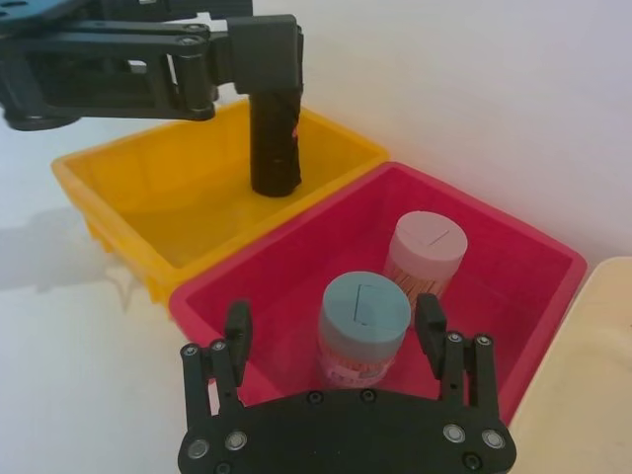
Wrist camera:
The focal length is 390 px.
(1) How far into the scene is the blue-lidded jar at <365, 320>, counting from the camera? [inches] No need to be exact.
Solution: Roughly 8 in from the viewpoint.
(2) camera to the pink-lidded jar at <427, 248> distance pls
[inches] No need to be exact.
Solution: Estimated at 10 in.
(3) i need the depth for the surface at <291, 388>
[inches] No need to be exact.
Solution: 10 in or so.
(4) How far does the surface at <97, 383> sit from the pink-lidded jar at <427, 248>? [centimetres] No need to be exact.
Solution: Roughly 24 cm in a straight line.
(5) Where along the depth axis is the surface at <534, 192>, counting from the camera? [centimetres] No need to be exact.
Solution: It's about 34 cm away.
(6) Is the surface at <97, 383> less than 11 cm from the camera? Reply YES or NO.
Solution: NO
